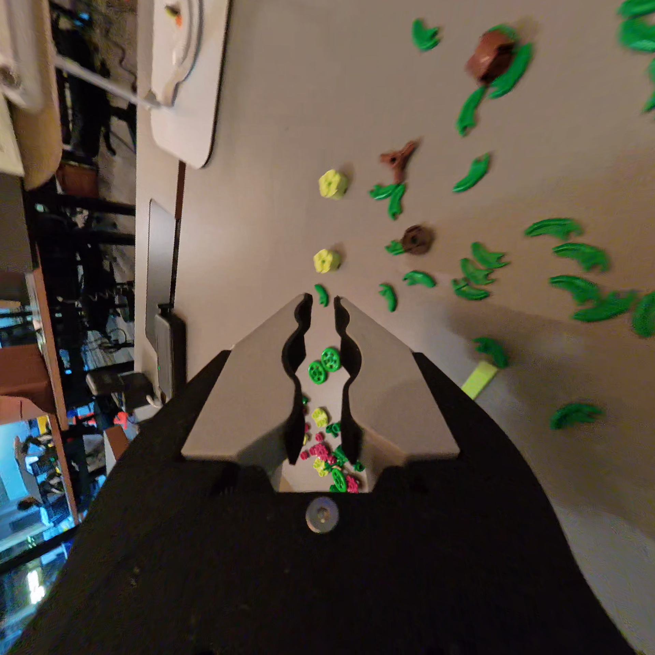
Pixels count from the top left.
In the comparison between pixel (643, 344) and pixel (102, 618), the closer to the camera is pixel (102, 618).
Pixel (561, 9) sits 108 millimetres from the camera.
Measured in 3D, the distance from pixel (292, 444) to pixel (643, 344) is 138 millimetres.
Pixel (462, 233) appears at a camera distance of 143 millimetres.
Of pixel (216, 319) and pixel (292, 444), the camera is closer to pixel (292, 444).
